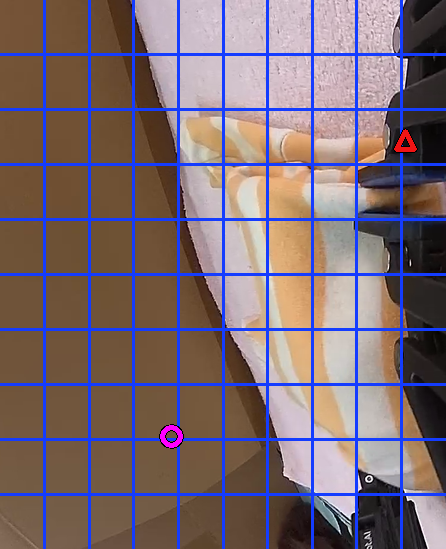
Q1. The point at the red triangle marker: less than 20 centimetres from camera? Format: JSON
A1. {"estimate": true}

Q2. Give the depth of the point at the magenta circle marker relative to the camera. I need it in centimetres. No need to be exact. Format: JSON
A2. {"estimate_cm": 52}

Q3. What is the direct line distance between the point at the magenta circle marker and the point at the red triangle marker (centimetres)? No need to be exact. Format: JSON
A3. {"estimate_cm": 50}

